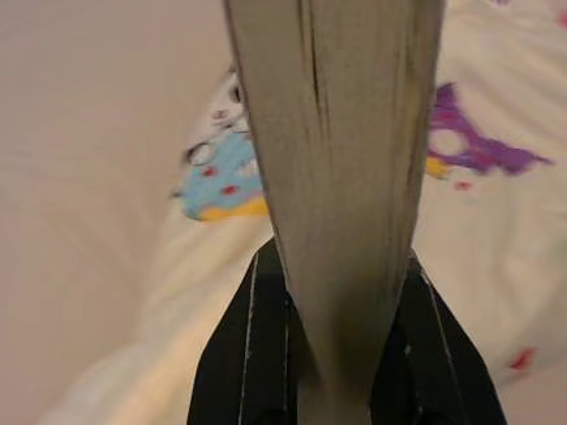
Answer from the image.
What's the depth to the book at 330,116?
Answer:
2.3 inches
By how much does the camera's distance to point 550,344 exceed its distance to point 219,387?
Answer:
12.5 inches
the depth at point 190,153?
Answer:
20.4 inches
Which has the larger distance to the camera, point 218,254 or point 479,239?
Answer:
point 218,254
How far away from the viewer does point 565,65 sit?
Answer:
17.8 inches
